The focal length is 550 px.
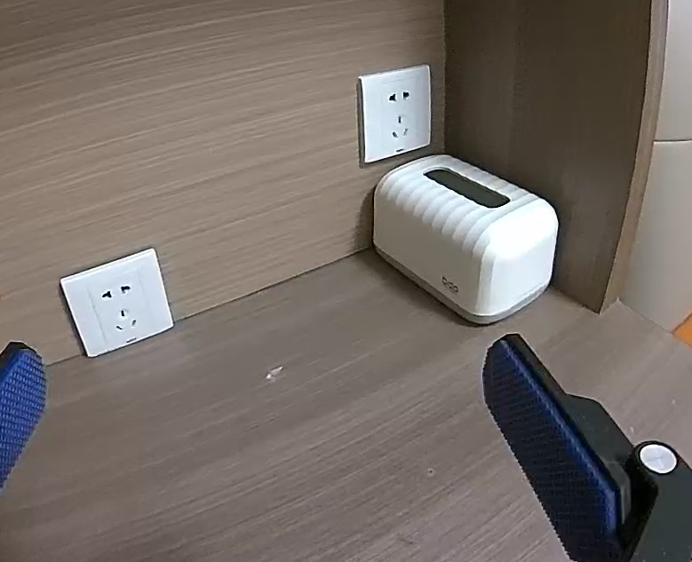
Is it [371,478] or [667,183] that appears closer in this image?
[371,478]

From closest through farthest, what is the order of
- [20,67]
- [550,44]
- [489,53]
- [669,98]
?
[20,67] < [550,44] < [489,53] < [669,98]

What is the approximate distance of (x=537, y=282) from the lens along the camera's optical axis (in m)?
0.48

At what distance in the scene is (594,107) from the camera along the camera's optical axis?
0.40 m

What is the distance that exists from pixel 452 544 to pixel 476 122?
0.39m

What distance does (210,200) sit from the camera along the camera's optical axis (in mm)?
450

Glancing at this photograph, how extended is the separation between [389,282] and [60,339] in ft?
1.02

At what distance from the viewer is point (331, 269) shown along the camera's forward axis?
0.55 m

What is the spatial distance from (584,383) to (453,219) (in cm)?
17.8

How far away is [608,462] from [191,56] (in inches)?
15.49

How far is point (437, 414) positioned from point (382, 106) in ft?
0.93

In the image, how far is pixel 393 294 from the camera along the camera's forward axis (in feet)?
1.71

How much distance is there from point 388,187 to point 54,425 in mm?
368

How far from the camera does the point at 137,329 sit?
460 millimetres

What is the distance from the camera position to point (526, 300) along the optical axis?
48.1 centimetres

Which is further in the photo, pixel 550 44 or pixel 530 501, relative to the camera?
pixel 550 44

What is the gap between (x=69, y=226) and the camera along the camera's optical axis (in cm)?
38.8

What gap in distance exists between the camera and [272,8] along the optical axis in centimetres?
39.4

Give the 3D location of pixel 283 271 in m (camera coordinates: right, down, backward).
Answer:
(-0.061, -0.009, -0.534)

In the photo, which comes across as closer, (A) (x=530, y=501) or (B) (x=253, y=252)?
(A) (x=530, y=501)

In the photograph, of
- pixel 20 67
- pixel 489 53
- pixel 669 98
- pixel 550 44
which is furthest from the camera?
pixel 669 98

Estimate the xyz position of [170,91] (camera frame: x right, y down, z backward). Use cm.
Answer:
(-13.3, -14.4, -38.2)

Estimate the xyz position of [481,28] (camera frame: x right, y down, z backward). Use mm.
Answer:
(135, -232, -466)
